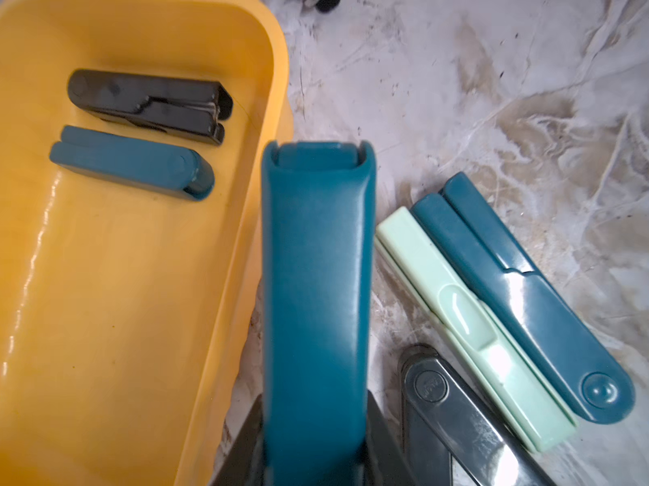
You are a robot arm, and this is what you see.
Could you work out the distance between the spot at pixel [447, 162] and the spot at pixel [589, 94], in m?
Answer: 0.095 meters
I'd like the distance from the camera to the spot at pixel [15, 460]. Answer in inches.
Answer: 7.5 inches
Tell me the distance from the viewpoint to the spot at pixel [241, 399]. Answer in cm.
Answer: 19.0 centimeters
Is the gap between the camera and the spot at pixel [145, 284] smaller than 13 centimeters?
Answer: no
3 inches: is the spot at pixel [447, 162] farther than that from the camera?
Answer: yes
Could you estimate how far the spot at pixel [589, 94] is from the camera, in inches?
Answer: 7.7 inches
